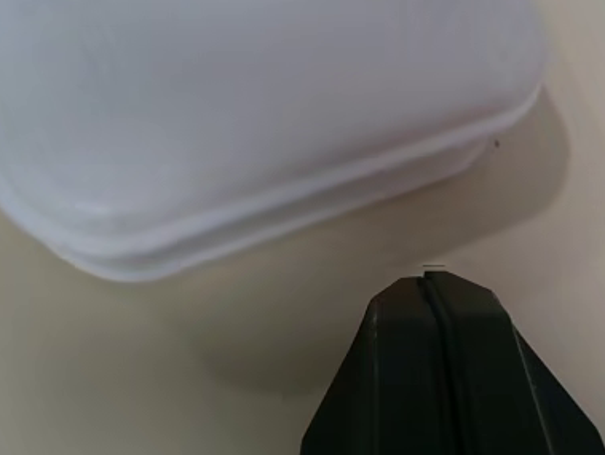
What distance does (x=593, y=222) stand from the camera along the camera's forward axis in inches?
4.09

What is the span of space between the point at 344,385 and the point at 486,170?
0.052 meters

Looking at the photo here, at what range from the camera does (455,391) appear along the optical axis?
0.063 metres

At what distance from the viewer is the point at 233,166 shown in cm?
7.9

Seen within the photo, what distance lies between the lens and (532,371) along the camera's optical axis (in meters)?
0.066

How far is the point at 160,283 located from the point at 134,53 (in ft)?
0.112

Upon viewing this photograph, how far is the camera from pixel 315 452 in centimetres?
6.4

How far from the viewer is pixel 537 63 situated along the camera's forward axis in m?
0.086

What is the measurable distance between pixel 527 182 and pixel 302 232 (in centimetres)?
4.0

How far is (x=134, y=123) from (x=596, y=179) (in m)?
0.077

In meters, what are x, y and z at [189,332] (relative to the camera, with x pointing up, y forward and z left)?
(-0.016, 0.095, 0.017)

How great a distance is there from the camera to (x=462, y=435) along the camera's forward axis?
0.060m

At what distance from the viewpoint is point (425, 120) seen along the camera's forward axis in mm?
82

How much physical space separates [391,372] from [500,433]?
0.013 m

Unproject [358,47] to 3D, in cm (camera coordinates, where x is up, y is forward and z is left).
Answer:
(2.4, 8.4, -0.8)

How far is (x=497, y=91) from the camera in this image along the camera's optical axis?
0.274 ft

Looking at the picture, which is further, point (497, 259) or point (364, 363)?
point (497, 259)

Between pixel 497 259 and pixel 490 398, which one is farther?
pixel 497 259

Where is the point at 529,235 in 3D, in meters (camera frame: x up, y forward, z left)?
(-0.001, 0.103, -0.038)
